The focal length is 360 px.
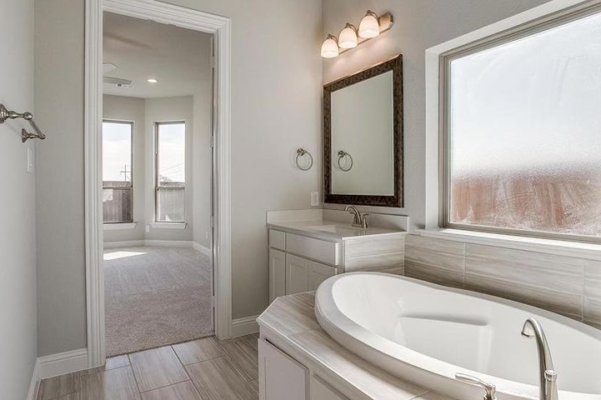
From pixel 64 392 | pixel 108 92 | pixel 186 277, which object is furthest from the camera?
pixel 108 92

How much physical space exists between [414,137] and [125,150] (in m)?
5.64

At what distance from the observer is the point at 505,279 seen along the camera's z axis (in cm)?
175

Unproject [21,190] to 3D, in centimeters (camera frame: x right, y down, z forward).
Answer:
(-125, -4, 163)

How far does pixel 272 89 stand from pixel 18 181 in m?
1.82

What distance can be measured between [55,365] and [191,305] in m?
1.31

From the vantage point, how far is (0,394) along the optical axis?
115cm

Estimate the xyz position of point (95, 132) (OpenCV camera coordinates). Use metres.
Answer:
(-1.27, -0.42, 2.25)

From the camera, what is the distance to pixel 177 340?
2620mm

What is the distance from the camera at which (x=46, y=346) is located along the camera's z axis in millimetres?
2124

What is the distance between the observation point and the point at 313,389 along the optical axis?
3.74 feet

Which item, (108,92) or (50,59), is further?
(108,92)

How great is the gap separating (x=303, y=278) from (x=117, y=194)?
5.13 metres

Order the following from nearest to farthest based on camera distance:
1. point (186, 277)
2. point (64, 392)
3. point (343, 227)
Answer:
point (64, 392), point (343, 227), point (186, 277)

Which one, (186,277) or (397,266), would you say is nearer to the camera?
(397,266)

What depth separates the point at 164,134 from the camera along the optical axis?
21.3ft

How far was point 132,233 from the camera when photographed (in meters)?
6.42

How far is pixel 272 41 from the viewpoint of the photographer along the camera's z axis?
2872 mm

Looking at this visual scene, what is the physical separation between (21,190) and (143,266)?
3547 mm

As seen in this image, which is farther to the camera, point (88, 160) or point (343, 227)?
point (343, 227)

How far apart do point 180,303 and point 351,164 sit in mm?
2074

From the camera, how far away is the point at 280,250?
107 inches

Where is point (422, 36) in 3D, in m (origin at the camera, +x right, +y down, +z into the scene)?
(0.75, -1.01, 2.23)
